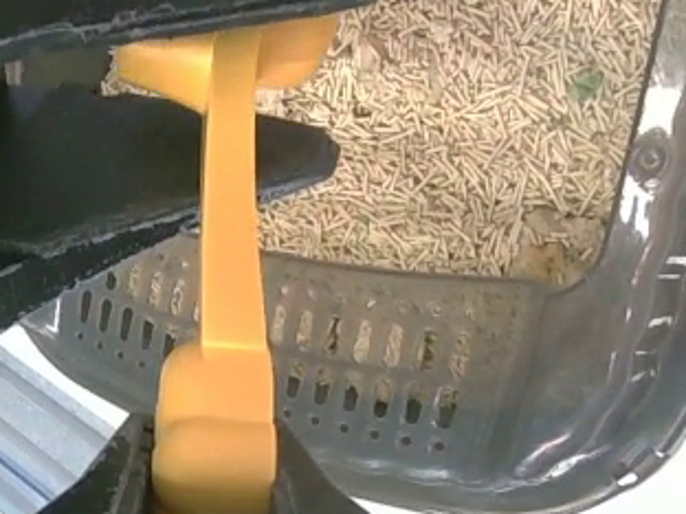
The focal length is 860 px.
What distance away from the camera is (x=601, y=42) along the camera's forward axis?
28.3cm

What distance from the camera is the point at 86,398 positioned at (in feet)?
1.34

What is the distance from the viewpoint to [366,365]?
0.26 m

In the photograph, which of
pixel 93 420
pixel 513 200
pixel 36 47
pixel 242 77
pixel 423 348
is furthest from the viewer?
pixel 93 420

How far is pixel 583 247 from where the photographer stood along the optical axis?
287 mm

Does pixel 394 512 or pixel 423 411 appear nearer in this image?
pixel 423 411

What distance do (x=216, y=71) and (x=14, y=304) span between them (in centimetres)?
5.8

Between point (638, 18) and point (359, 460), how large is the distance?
15.8cm

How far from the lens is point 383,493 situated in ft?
0.84

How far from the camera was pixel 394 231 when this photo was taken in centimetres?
30.8

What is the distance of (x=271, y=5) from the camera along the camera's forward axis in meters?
0.15

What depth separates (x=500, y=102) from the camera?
29.4 cm

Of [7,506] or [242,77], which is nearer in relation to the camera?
[242,77]

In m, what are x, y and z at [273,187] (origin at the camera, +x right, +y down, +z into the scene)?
(-0.015, -0.014, 0.178)

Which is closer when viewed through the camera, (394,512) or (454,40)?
(454,40)

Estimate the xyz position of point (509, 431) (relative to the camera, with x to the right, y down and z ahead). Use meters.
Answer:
(0.043, 0.047, 0.233)

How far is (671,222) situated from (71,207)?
0.447 feet

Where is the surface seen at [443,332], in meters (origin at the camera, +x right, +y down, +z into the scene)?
(0.027, 0.022, 0.248)

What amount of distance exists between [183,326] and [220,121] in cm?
14.3

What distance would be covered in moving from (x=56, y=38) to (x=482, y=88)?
7.49 inches

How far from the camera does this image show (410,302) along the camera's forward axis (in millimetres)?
254

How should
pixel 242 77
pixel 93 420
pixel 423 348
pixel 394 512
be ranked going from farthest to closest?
pixel 93 420, pixel 394 512, pixel 423 348, pixel 242 77

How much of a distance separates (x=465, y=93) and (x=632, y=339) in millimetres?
115
